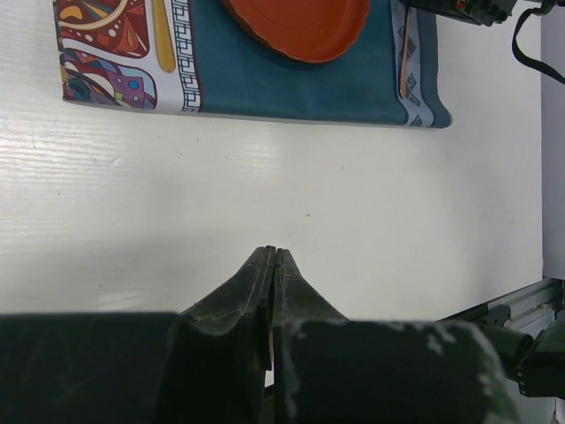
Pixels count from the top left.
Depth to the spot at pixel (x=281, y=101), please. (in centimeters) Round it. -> Roughly 28 centimeters.
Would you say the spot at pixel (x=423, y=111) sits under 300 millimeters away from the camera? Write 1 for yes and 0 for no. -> 0
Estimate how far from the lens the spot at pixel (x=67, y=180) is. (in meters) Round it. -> Its depth is about 0.21 meters.
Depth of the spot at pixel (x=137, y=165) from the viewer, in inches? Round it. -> That's 9 inches.
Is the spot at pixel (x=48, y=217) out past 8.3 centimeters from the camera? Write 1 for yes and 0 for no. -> 1
